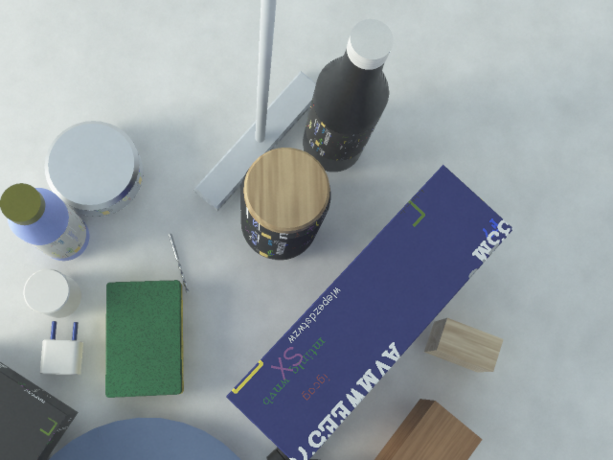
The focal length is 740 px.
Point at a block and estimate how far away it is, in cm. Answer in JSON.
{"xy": [464, 345], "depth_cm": 65.9}
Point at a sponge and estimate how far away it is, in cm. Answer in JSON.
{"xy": [144, 338], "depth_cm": 66.0}
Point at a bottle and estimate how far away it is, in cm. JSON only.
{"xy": [350, 98], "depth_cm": 56.9}
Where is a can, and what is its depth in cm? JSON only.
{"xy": [94, 168], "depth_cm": 67.6}
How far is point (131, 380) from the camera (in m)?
0.652
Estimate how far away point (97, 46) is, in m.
0.736
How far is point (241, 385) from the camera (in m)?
0.409
